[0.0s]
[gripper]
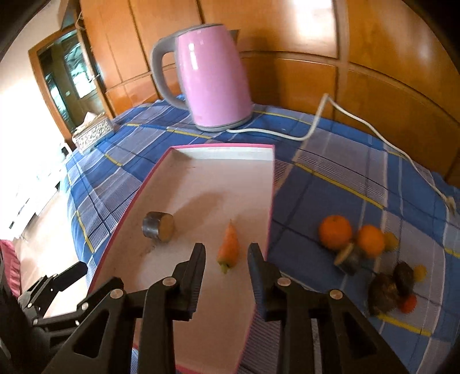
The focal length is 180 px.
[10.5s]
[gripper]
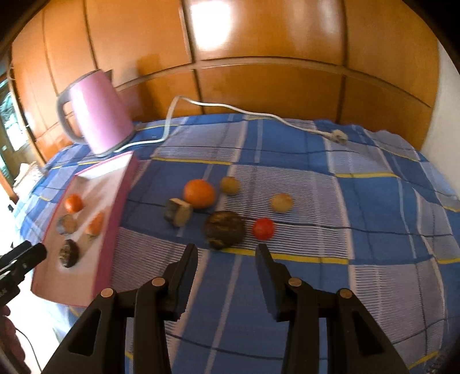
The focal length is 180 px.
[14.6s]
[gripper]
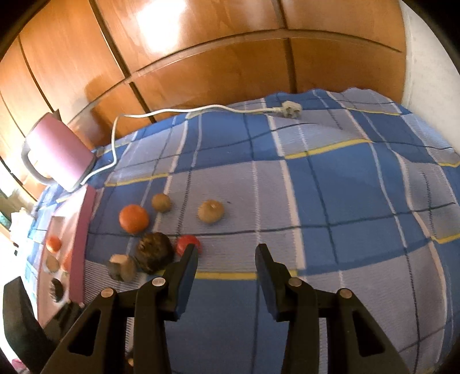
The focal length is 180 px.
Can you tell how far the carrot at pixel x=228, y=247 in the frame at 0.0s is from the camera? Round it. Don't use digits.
Eighteen centimetres.

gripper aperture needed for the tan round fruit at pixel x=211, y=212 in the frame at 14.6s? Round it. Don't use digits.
Three centimetres.

